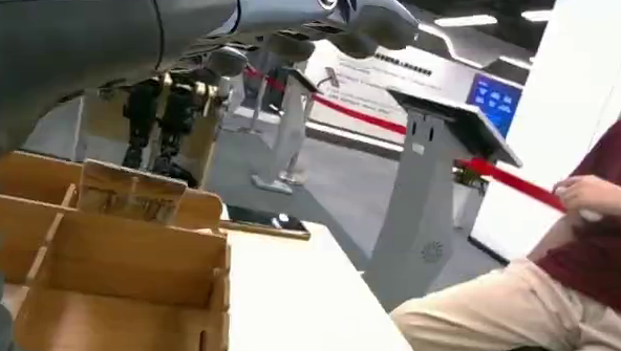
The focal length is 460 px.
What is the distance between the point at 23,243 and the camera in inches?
9.98

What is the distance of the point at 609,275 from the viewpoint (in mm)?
819

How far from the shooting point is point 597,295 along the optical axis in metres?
0.82

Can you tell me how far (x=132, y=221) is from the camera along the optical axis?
0.27m

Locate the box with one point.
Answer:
(124, 300)

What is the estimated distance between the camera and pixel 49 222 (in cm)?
25.4

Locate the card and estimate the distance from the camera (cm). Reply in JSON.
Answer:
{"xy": [132, 193], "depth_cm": 25.0}

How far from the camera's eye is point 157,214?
0.26 m

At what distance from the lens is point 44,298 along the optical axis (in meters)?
0.26
